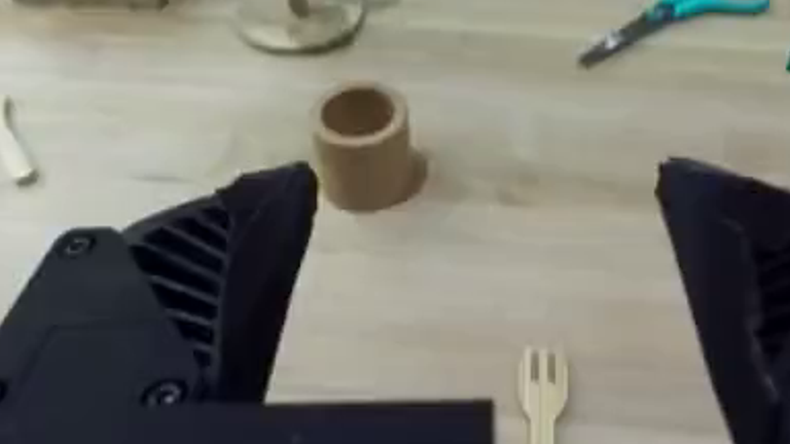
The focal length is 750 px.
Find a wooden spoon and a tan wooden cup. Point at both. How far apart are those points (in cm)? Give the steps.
Wooden spoon: at (1, 132), depth ~ 50.7 cm
Tan wooden cup: at (363, 149), depth ~ 42.7 cm
Offset in the image plane ~ 25.7 cm
Depth offset = 50.7 - 42.7 = 8.0 cm
Total distance = sqrt(offset in the image plane**2 + depth offset**2) = sqrt(25.7**2 + 8.0**2) = 26.9 cm
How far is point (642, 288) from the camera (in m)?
0.425
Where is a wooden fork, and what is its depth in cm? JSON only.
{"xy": [540, 393], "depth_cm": 37.6}
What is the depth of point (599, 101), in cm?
54.3
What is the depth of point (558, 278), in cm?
42.9
